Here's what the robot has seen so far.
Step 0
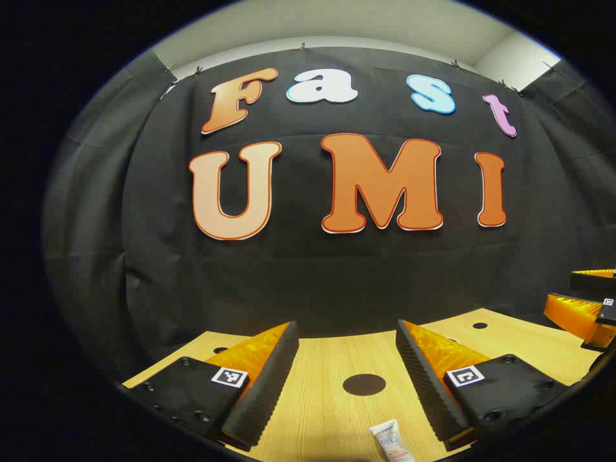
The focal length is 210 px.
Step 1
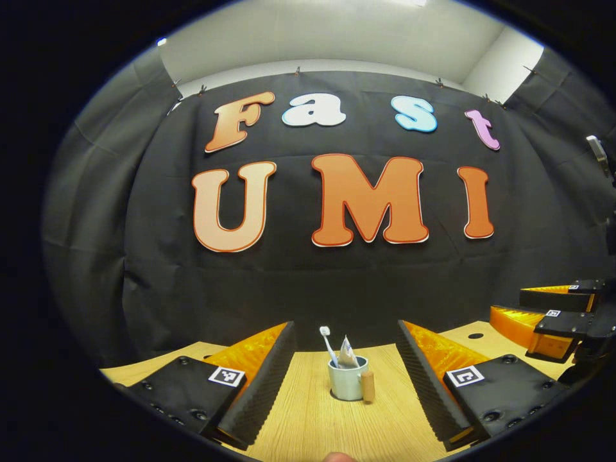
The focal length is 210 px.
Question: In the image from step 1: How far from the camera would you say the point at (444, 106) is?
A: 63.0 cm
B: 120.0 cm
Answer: A

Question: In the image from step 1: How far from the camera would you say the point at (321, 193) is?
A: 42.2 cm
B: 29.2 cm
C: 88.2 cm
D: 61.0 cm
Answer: D

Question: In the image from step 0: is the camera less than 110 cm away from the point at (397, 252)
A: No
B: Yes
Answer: B

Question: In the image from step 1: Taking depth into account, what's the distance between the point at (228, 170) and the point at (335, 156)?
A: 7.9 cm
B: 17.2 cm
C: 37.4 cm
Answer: C

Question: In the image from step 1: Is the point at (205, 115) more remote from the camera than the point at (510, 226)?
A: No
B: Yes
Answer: B

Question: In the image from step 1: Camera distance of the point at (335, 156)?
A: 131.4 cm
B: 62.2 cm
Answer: B

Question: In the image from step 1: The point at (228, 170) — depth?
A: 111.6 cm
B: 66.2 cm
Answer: B

